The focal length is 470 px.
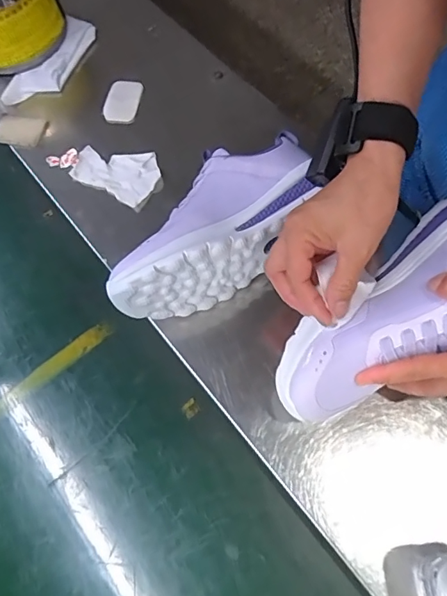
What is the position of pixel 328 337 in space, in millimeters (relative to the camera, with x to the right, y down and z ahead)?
(80, 28, 354)

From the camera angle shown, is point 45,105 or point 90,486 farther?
point 45,105

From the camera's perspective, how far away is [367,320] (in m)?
0.35

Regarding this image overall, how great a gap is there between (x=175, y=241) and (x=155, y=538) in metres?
0.26

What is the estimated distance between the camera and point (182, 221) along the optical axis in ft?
1.31

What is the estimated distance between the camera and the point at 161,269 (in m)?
0.37

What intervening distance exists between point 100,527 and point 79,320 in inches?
7.69

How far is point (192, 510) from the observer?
42.3 cm

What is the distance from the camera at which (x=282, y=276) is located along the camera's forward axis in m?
0.36

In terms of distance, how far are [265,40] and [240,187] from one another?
1.30m

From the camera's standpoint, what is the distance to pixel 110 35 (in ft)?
1.94

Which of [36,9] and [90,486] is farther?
[36,9]

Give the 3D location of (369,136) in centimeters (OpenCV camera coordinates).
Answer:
(10.1, -11.2, 31.5)

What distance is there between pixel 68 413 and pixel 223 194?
25.6 centimetres

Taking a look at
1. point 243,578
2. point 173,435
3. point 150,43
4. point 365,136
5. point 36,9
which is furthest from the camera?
point 150,43

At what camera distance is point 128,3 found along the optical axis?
0.60 meters

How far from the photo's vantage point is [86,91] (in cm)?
55.7

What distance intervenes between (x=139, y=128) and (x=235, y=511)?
429mm

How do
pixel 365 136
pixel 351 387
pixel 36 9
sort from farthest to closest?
pixel 36 9, pixel 351 387, pixel 365 136

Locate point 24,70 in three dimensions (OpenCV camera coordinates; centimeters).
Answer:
(-24.7, -28.6, 57.3)

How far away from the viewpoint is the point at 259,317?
1.765 feet

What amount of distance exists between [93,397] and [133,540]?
0.431 ft

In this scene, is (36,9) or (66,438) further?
(36,9)
